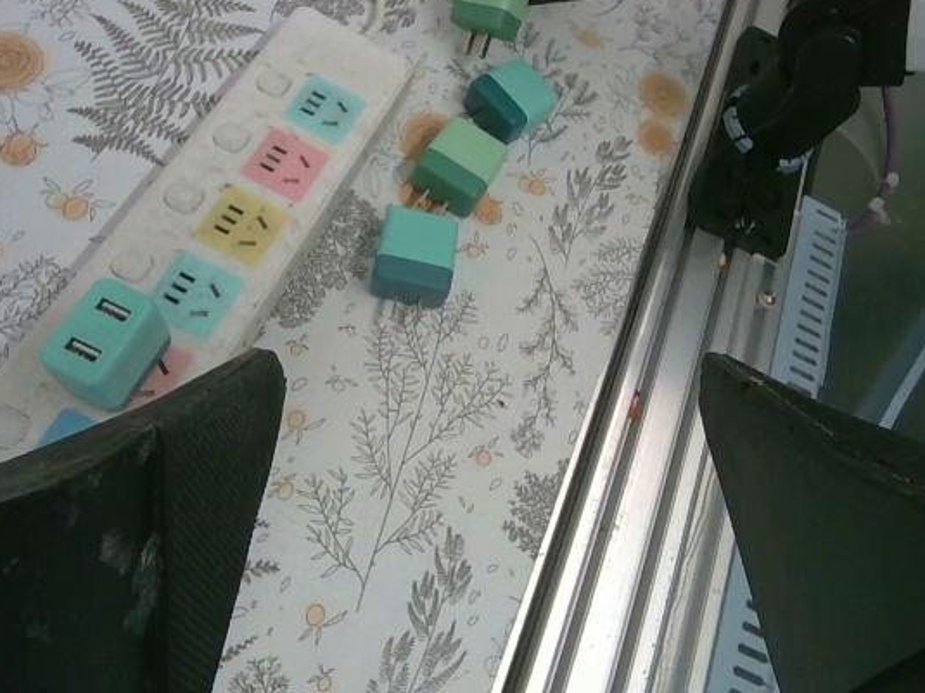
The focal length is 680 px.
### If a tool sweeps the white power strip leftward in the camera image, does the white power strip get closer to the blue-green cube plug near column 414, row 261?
No

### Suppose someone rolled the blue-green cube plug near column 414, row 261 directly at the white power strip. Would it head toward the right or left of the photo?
Left

